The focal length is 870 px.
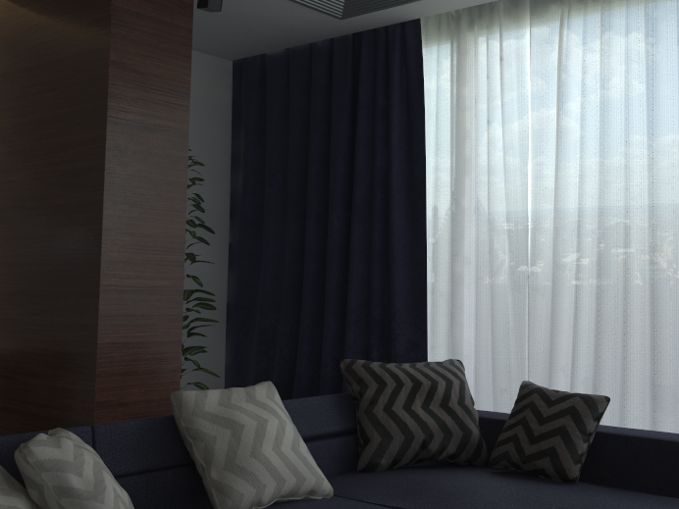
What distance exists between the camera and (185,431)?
2874 millimetres

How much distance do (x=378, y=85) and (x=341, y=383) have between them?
5.75 ft

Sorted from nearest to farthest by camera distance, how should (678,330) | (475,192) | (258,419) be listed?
(258,419), (678,330), (475,192)

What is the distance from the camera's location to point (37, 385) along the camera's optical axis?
13.6 ft

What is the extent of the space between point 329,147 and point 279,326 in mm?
1147

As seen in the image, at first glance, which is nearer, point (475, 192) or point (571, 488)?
point (571, 488)

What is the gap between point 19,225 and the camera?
14.3ft

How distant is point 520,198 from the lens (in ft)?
14.5

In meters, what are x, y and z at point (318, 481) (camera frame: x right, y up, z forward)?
(-0.07, -0.78, 3.03)

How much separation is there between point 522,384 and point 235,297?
2519 mm

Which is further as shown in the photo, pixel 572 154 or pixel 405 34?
pixel 405 34

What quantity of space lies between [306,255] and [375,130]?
0.87m

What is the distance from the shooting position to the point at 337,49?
518 cm

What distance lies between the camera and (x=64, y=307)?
404 cm

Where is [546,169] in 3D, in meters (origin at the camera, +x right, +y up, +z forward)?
(1.04, 0.43, 4.32)

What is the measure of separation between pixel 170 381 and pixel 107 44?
1574mm

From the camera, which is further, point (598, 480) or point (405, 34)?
point (405, 34)

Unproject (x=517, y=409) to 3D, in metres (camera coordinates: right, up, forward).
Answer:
(0.73, -0.64, 3.54)

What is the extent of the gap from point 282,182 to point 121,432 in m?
2.88

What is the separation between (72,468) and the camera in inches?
91.5

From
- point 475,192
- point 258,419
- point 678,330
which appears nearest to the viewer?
point 258,419

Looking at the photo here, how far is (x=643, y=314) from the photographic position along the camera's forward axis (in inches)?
157

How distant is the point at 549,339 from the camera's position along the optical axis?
421cm
